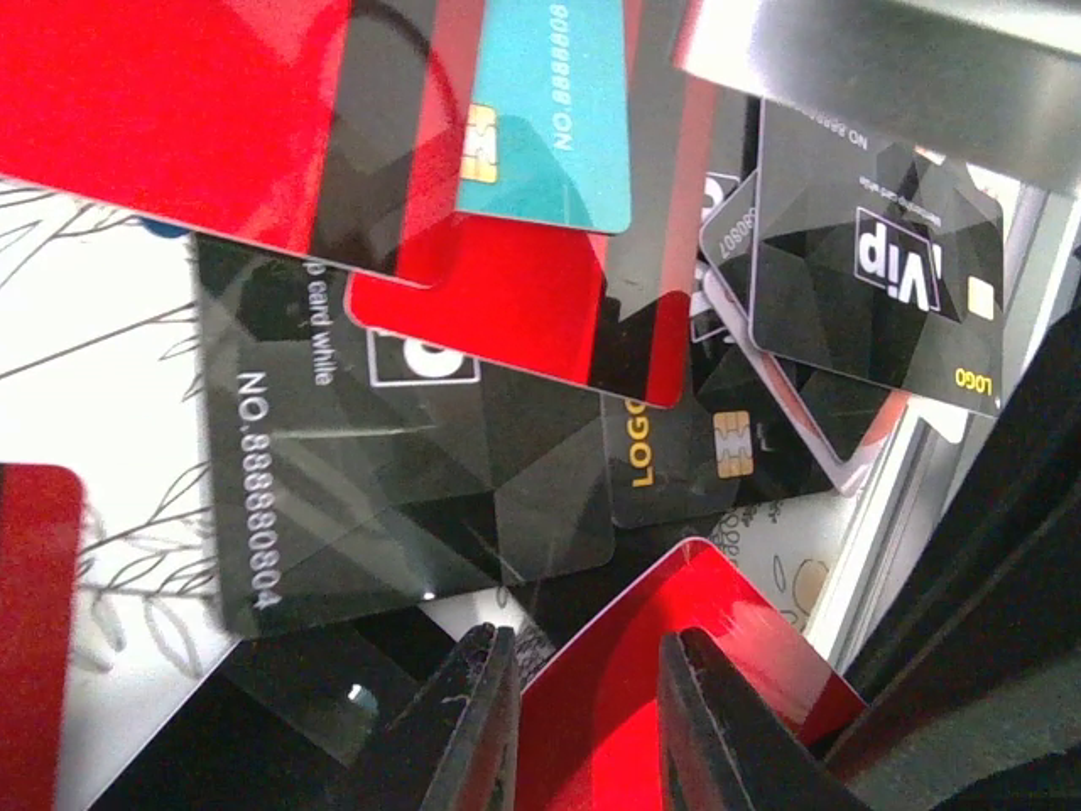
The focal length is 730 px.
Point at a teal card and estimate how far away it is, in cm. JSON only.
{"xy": [546, 130], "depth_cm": 10.6}
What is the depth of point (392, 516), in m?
0.092
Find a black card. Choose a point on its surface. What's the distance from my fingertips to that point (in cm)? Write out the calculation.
Where the fingertips would meet: pixel (591, 667), depth ≈ 9.5 cm
Black card: pixel (412, 482), depth ≈ 9.4 cm
Forward = object depth - fingertip depth = 9.4 - 9.5 = -0.1 cm
Right of the fingertips ≈ -2.3 cm
Down from the fingertips ≈ -2.4 cm
Total distance = sqrt(forward^2 + right^2 + down^2) = sqrt((-0.1)^2 + (-2.3)^2 + (-2.4)^2) = 3.3 cm
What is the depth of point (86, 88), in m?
0.076
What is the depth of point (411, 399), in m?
0.094
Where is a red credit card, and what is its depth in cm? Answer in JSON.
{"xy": [586, 761], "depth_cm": 10.0}
